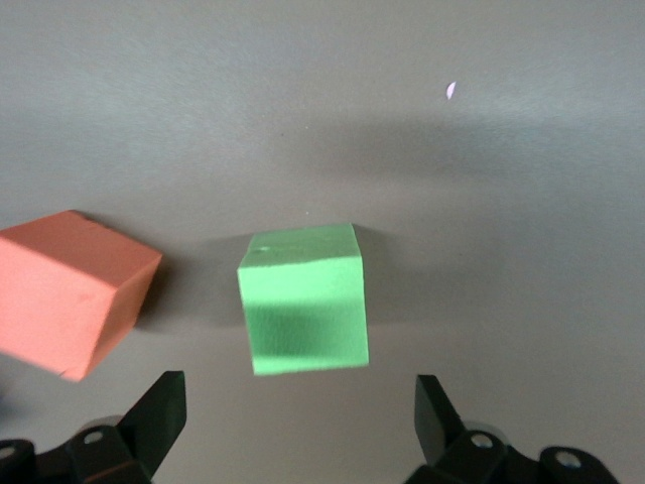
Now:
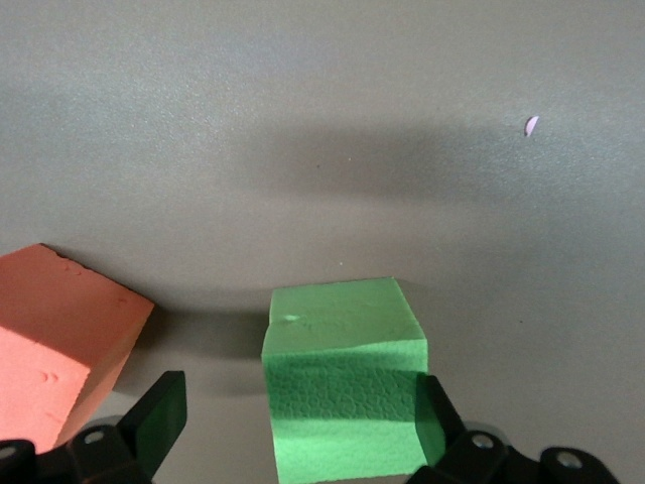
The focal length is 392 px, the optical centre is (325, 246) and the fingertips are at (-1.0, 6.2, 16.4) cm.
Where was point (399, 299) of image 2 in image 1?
[350, 235]
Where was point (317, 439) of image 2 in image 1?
[282, 337]
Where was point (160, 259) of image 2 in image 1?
[164, 218]
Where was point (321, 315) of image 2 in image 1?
[287, 246]
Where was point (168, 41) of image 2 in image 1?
[158, 43]
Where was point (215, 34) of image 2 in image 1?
[193, 35]
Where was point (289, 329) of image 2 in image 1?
[261, 255]
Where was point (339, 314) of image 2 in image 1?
[301, 245]
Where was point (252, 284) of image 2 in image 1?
[237, 233]
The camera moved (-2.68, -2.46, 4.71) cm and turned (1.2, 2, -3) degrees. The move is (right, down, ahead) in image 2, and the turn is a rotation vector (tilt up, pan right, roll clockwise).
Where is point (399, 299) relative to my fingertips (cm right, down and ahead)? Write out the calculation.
In image 1: (350, 235)
Lens distortion: small
With the camera's turn undone = (350, 235) rotated by (-1.2, -2, 3) degrees = (337, 244)
Disparity in x = 337 − 399 = -62 px
Pixels from centre = 337 − 325 = 12 px
Depth = (focal length × move right − pixels from centre × move ahead) ÷ disparity = (392 × (-2.68) − 12 × 4.71) ÷ (-62) = (-1050.56 − 56.52) ÷ (-62) = -1107.08 ÷ (-62) = 17.9 cm
Right of the camera = (x − centre x) × depth ÷ focal length = (399 − 325) × 17.9 ÷ 392 = 3.4 cm
Down from the camera = (y − centre y) × depth ÷ focal length = (299 − 246) × 17.9 ÷ 392 = 2.4 cm
From the fingertips = (right, down, depth) − fingertips = (3.4, 2.4, 17.9) − (-1.0, 6.2, 16.4) = (4.4, -3.8, 1.5) cm
Would closing now pinch that exact spot? no
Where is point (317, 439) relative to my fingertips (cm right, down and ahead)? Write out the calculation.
In image 1: (282, 337)
Lens distortion: small
With the camera's turn undone = (282, 337) rotated by (-1.2, -2, 3) degrees = (263, 343)
Disparity in y = 343 − 439 = -96 px
Pixels from centre = 343 − 246 = 97 px
Depth = (focal length × move down − pixels from centre × move ahead) ÷ disparity = (392 × (-2.46) − 97 × 4.71) ÷ (-96) = (-964.32 − 456.87) ÷ (-96) = -1421.19 ÷ (-96) = 14.8 cm
Right of the camera = (x − centre x) × depth ÷ focal length = (317 − 325) × 14.8 ÷ 392 = -0.3 cm
Down from the camera = (y − centre y) × depth ÷ focal length = (439 − 246) × 14.8 ÷ 392 = 7.3 cm
From the fingertips = (right, down, depth) − fingertips = (-0.3, 7.3, 14.8) − (-1.0, 6.2, 16.4) = (0.7, 1.1, -1.6) cm
Would closing now pinch that exact spot? yes
